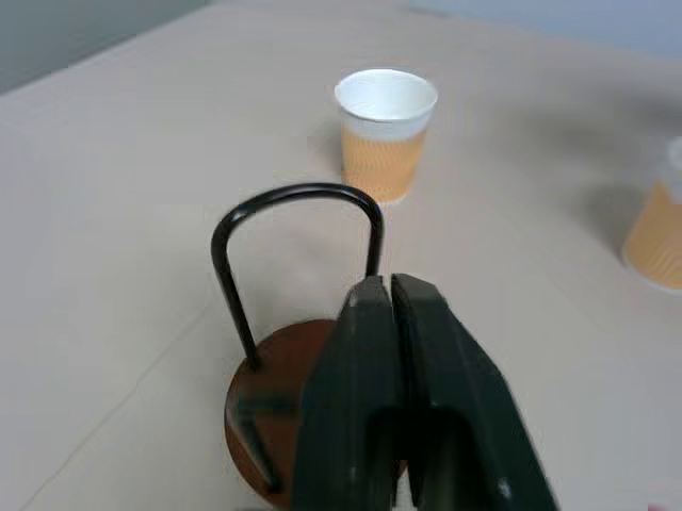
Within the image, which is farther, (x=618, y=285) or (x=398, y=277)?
(x=618, y=285)

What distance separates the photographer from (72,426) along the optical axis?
0.757 feet

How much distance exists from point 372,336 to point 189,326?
0.23 meters

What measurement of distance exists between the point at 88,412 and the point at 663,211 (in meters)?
0.37

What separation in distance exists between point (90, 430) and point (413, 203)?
270 millimetres

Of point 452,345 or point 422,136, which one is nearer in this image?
point 452,345

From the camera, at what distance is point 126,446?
0.22 m

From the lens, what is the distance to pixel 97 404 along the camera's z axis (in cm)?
23.8

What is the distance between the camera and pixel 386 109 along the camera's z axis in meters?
0.33

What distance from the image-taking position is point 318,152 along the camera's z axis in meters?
0.39

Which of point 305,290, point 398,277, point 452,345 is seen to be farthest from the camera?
point 305,290

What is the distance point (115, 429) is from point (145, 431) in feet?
0.06

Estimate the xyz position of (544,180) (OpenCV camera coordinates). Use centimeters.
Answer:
(17.7, -6.7, 36.3)

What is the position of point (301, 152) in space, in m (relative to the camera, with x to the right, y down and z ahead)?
(-0.037, -0.098, 0.391)

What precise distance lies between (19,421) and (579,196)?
42.4cm

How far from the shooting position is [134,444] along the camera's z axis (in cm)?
22.4

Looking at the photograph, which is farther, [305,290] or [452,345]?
[305,290]

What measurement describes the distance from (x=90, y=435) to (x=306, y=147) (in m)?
0.28

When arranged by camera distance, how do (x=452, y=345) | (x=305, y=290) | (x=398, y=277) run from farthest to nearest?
(x=305, y=290), (x=398, y=277), (x=452, y=345)

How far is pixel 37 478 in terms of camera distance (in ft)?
0.70

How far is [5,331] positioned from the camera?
0.885ft

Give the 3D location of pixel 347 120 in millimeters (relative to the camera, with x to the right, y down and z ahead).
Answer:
(5, -97, 297)

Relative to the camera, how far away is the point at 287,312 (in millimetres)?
274
